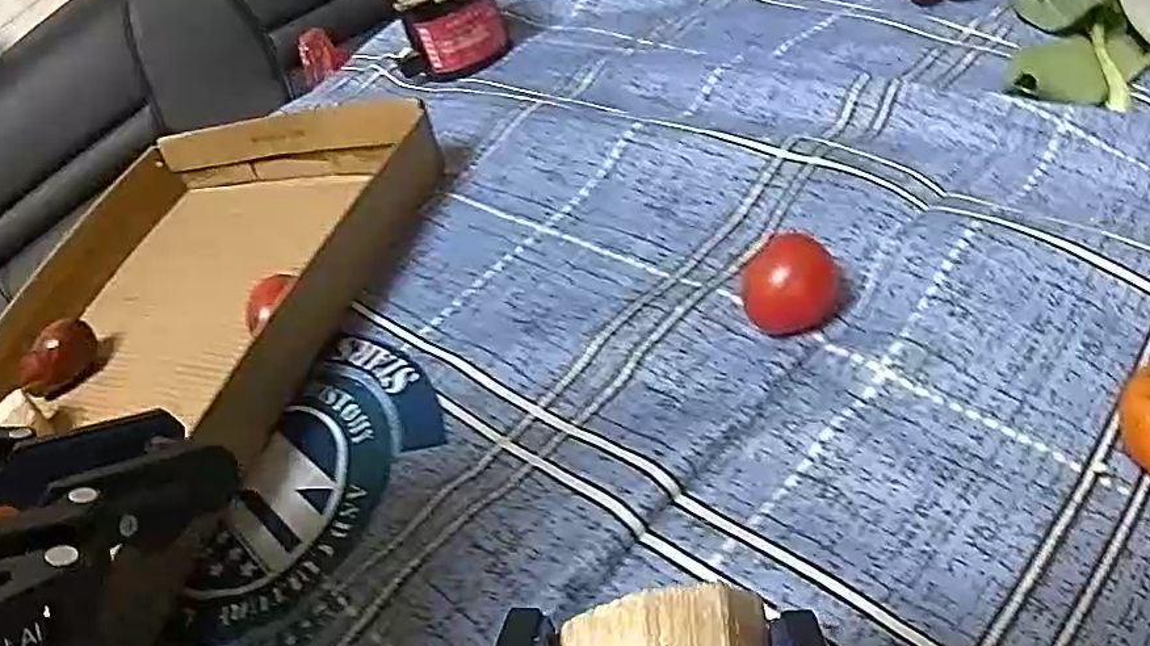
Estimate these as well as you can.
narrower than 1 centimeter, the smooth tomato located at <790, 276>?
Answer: No
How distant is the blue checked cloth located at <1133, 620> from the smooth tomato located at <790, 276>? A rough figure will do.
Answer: 14 centimeters
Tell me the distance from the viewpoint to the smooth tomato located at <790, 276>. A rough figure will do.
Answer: 24 centimeters
